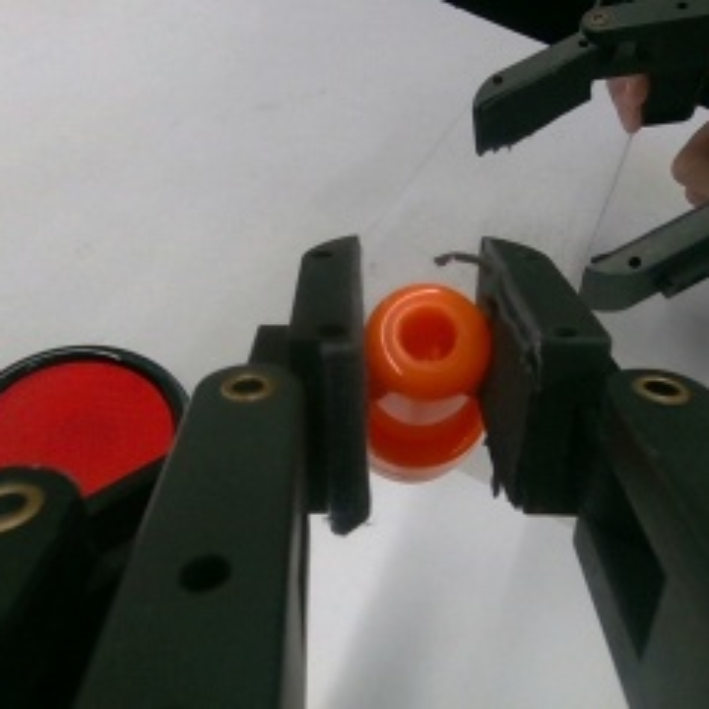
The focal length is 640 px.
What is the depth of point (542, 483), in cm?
8.7
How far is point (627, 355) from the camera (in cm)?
27.1
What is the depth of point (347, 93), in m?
0.35
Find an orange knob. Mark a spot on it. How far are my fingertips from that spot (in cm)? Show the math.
Where the fingertips would meet: at (403, 327), depth ≈ 10.8 cm
Orange knob: at (429, 347), depth ≈ 10.6 cm
Forward = object depth - fingertip depth = 10.6 - 10.8 = -0.2 cm
Right of the fingertips ≈ 0.4 cm
Down from the fingertips ≈ 0.3 cm
Straight-line distance = sqrt(forward^2 + right^2 + down^2) = sqrt((-0.2)^2 + 0.4^2 + 0.3^2) = 0.5 cm
